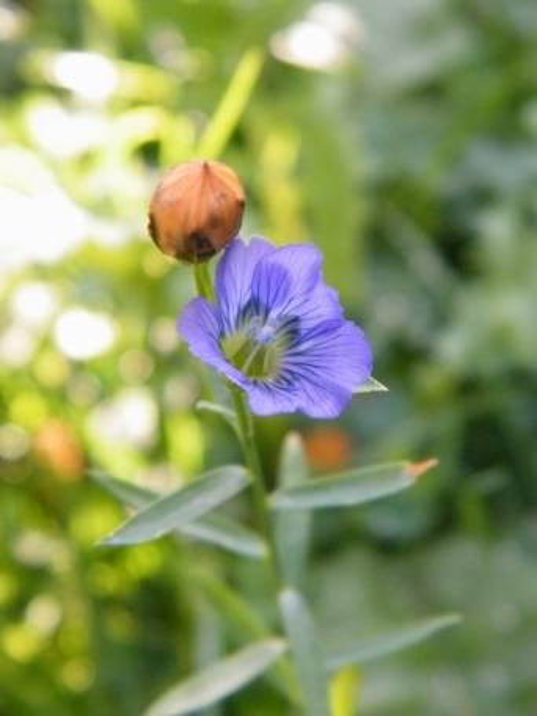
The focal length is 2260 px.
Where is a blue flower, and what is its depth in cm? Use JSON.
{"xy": [278, 332], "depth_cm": 15.7}
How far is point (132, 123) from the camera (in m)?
0.232
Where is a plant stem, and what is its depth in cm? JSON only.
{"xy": [256, 478], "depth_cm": 15.9}
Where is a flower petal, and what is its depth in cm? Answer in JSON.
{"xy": [327, 366], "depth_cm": 15.1}
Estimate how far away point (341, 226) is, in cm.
23.3
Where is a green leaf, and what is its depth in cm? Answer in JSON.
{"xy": [190, 529], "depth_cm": 16.8}
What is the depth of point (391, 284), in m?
0.241
